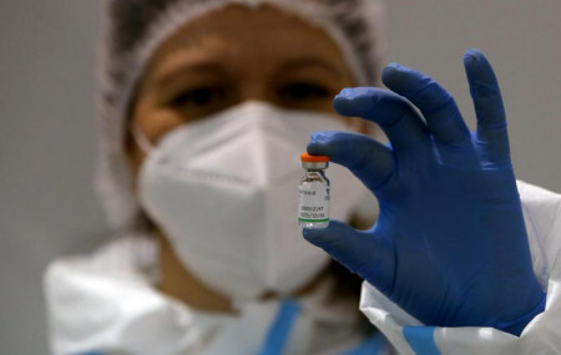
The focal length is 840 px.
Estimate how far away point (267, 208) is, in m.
0.623
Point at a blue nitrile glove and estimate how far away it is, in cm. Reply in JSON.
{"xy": [436, 202], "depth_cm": 43.8}
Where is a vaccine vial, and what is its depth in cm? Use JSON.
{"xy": [314, 192], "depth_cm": 41.7}
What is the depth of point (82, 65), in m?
0.862
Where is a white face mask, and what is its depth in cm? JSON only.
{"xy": [242, 197], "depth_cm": 62.8}
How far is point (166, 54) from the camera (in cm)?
69.4
